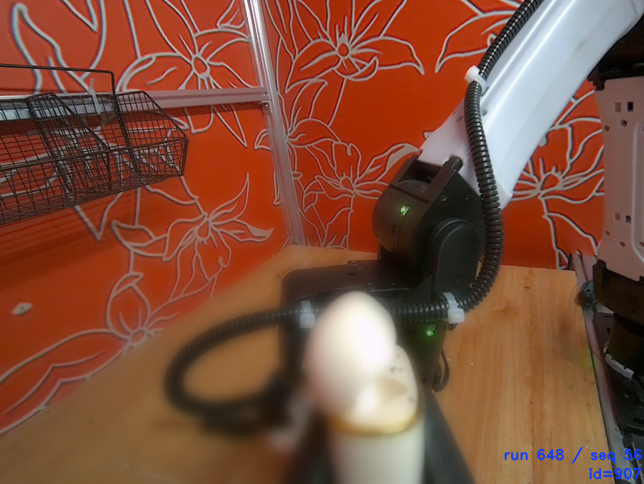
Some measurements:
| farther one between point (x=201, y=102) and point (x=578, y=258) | point (x=201, y=102) |
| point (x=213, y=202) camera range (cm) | 79.8 |
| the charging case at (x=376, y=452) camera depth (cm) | 6.4 |
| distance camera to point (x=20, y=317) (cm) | 55.4 |
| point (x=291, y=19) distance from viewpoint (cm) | 78.2 |
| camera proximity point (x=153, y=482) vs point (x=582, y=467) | point (x=582, y=467) |
